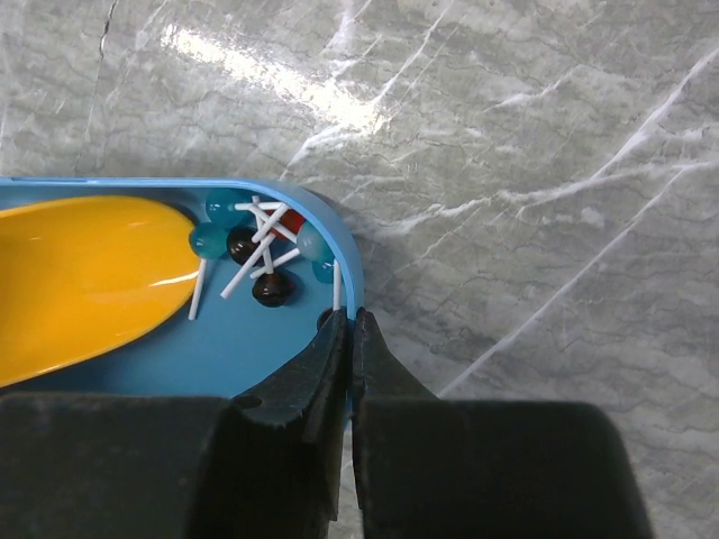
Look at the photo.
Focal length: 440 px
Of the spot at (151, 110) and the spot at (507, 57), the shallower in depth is the spot at (507, 57).
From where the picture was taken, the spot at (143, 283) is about 17.6 cm away.
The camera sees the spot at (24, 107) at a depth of 18.3 cm.
